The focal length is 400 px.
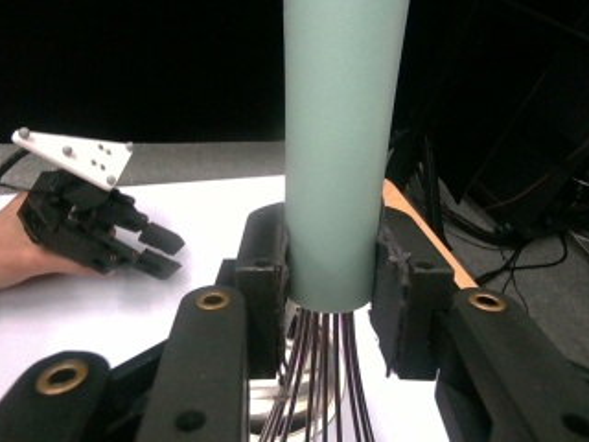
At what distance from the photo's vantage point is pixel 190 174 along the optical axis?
1392 millimetres

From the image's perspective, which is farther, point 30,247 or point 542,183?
point 542,183

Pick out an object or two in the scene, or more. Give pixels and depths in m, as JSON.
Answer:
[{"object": "pale green handle", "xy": [343, 146], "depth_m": 0.083}]

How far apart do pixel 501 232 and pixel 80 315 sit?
5.169ft

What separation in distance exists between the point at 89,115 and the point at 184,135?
1.015ft

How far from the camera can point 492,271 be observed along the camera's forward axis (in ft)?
4.763

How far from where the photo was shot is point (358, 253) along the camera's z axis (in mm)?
94

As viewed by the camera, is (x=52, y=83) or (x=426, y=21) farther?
(x=426, y=21)

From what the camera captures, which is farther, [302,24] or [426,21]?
[426,21]

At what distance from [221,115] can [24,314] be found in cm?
114.2

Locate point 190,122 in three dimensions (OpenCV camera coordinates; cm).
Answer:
(-36.0, -34.1, 137.2)

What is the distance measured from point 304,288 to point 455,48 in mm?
1354

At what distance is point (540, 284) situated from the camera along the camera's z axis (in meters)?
1.446

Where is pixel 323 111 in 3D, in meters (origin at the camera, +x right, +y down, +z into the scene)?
(0.006, -0.022, 0.081)

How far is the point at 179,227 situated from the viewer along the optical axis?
46.5 centimetres

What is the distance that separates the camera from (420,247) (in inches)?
3.36

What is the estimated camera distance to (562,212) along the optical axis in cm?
155.1

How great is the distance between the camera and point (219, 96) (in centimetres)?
134.4
